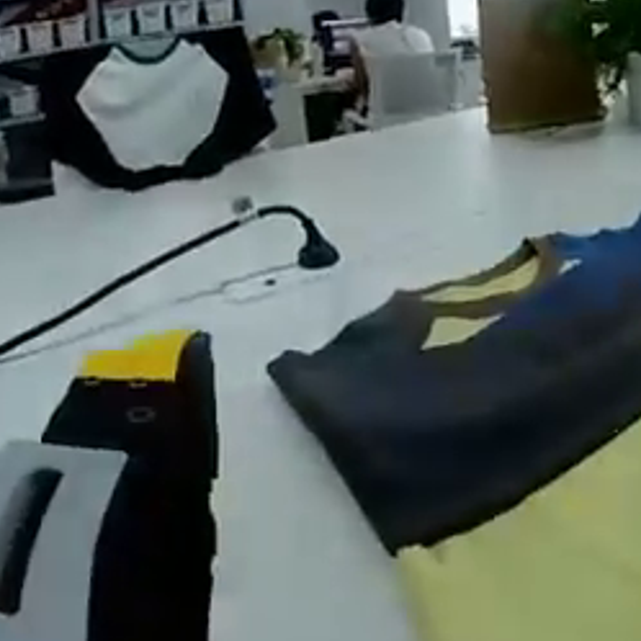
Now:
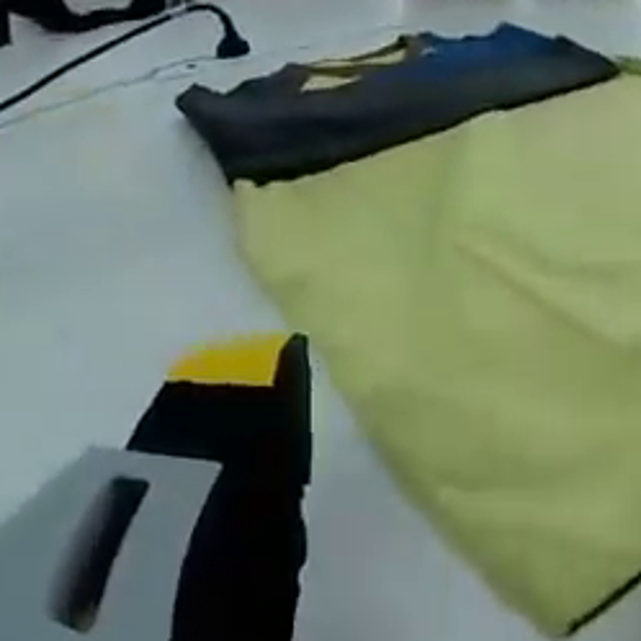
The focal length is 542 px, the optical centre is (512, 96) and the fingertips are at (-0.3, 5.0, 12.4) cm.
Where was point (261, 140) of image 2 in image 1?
[410, 471]
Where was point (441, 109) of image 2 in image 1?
[622, 384]
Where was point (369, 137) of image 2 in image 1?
[552, 453]
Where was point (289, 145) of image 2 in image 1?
[452, 483]
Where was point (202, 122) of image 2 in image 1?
[316, 420]
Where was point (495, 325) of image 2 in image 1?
out of view
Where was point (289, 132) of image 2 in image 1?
[439, 451]
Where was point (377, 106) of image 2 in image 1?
[539, 387]
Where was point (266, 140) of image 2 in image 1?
[417, 471]
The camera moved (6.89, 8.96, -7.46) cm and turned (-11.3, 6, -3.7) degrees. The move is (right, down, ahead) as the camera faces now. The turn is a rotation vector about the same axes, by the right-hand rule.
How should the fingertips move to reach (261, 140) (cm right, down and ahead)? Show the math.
Match in image 1: (410, 471)
Lens distortion: too large to triangulate
Depth by eye ≈ 28.0 cm
Right of the camera ≈ -14.1 cm
Down from the camera ≈ 2.5 cm
From the fingertips = (right, down, depth) − fingertips = (-14.1, 2.5, 28.0) − (-0.3, 5.0, 12.4) = (-13.8, -2.5, 15.6) cm
Between the fingers? no
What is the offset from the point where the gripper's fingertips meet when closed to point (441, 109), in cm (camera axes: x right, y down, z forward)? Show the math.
Match in image 1: (622, 384)
Lens distortion: too large to triangulate
Depth by eye ≈ 34.6 cm
Right of the camera = (x − centre x) × depth / focal length = (441 − 512) × 34.6 / 542 = -4.5 cm
Down from the camera = (y − centre y) × depth / focal length = (109 − 96) × 34.6 / 542 = 0.8 cm
From the fingertips = (right, down, depth) − fingertips = (-4.5, 0.8, 34.6) − (-0.3, 5.0, 12.4) = (-4.2, -4.2, 22.2) cm
Between the fingers? no
